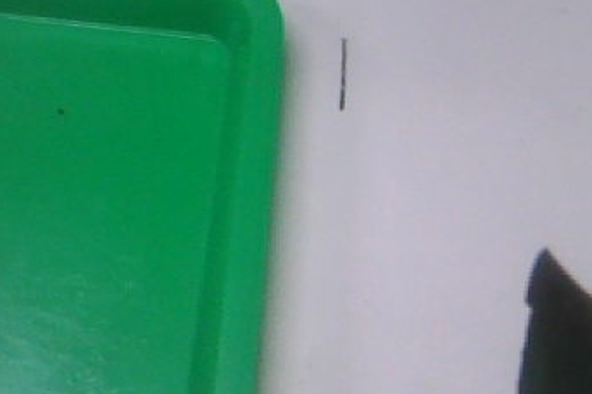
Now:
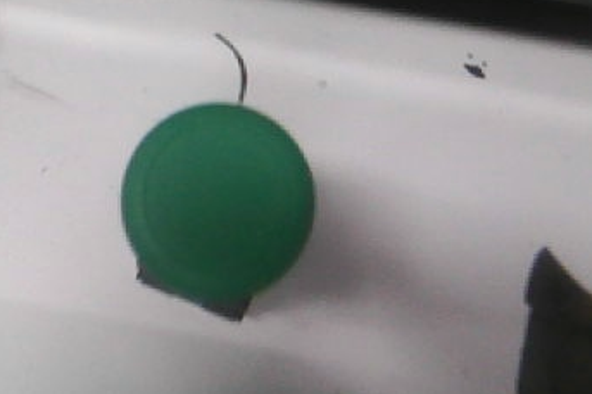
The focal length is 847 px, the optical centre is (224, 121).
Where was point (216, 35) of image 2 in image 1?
out of view
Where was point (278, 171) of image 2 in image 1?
out of view
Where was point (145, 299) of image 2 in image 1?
out of view
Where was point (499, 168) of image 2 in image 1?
out of view
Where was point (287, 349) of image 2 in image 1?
out of view
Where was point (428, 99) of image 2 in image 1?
out of view
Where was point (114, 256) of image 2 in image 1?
out of view
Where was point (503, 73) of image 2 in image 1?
out of view
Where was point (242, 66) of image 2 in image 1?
out of view
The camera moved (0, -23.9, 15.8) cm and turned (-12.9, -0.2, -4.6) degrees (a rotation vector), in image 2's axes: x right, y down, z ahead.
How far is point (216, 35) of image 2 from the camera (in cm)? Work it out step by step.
Same point in image 1: out of view, so can't triangulate
Depth ≈ 25.5 cm
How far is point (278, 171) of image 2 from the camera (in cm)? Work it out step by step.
Same point in image 1: out of view, so can't triangulate
Depth ≈ 16.9 cm
